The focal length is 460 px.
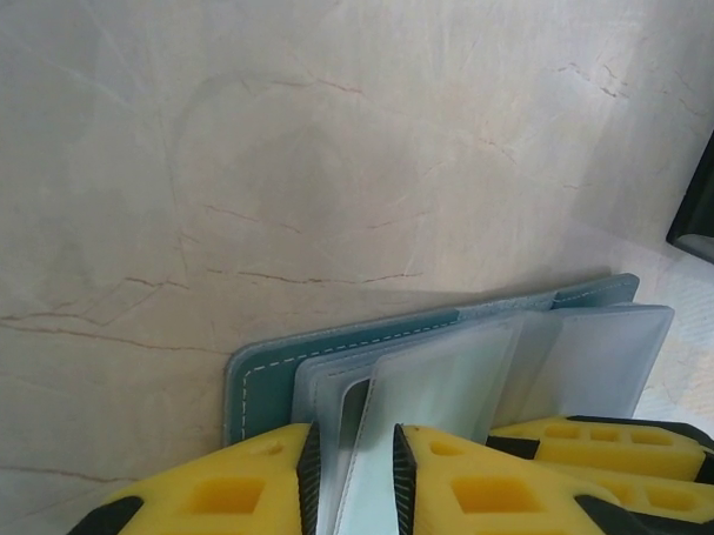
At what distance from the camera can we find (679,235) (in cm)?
19.1

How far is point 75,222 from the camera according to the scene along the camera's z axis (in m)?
0.06

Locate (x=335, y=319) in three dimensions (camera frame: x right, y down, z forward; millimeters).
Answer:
(-4, 11, 94)

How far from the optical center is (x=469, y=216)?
109mm

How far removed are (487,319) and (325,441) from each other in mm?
57

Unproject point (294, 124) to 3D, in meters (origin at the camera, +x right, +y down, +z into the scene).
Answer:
(-0.010, -0.023, 0.075)

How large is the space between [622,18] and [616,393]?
12.2 cm

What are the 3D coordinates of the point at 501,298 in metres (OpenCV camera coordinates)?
(0.041, 0.009, 0.130)

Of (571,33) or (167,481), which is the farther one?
(571,33)

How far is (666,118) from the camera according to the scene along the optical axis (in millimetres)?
156

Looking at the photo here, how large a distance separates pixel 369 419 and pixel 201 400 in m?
0.03

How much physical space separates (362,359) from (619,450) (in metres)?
0.09

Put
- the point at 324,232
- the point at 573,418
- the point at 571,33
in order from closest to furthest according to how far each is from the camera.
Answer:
1. the point at 324,232
2. the point at 571,33
3. the point at 573,418

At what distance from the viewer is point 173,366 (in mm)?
75

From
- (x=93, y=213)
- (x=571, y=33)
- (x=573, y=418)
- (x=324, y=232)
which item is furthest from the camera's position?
(x=573, y=418)

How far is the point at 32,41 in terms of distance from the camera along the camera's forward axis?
0.05m

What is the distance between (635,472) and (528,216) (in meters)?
0.08

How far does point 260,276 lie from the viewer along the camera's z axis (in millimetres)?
80

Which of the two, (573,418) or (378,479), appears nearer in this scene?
(378,479)

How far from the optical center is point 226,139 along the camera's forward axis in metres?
0.07

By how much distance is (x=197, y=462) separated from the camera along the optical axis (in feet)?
0.23

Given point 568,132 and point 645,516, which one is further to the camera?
point 568,132

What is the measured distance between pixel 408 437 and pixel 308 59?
0.216 ft
